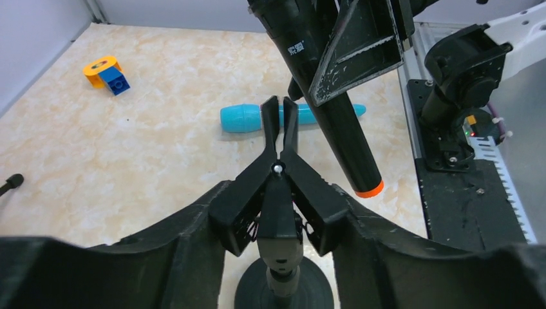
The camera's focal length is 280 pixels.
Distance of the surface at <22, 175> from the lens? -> ~0.42 metres.
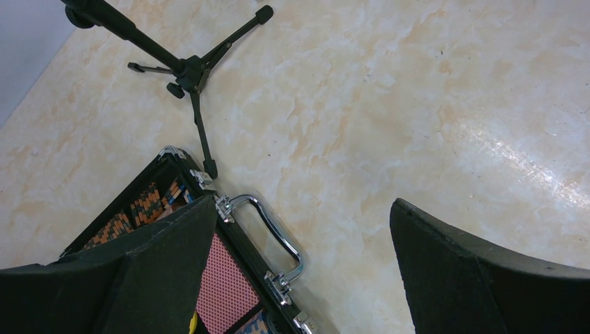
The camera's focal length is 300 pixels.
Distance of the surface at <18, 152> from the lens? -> ~0.47 metres.
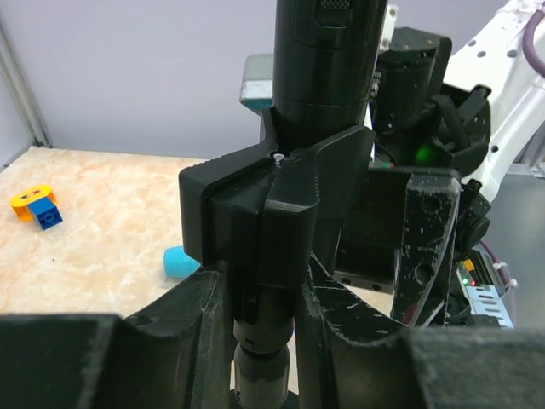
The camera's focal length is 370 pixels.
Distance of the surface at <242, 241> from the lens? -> ~0.10 metres.
